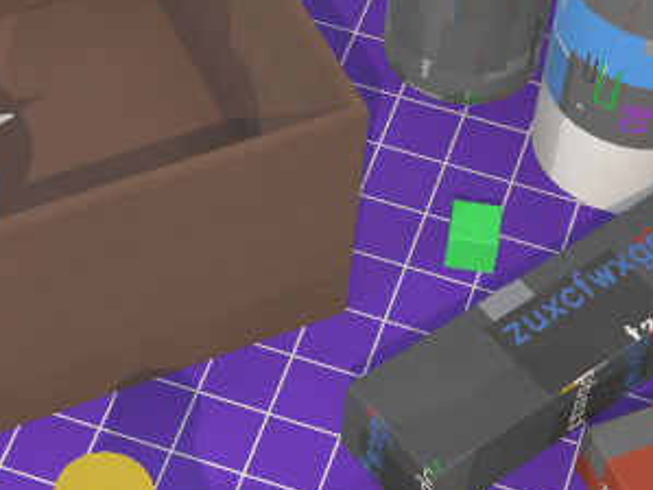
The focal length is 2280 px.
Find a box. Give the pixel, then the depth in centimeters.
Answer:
(571, 337), 84.8 centimeters

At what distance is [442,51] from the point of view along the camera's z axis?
93.6cm

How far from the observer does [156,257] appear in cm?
81.1

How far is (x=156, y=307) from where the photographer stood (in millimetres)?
835

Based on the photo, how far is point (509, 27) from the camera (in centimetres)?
92.5

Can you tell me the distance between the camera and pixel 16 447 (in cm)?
84.8
